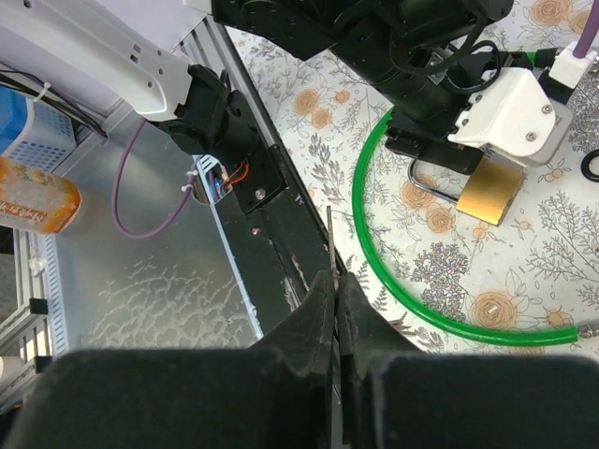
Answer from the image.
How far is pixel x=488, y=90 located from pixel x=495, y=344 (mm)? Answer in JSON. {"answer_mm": 219}
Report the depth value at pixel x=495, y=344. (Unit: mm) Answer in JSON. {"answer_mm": 344}
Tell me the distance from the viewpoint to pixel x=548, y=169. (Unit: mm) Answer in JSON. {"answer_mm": 365}
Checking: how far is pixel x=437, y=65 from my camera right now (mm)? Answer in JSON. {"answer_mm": 268}
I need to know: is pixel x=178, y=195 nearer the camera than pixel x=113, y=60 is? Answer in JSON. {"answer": false}
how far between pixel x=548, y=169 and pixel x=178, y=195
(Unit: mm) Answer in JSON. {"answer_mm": 499}
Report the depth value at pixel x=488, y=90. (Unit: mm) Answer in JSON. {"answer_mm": 272}
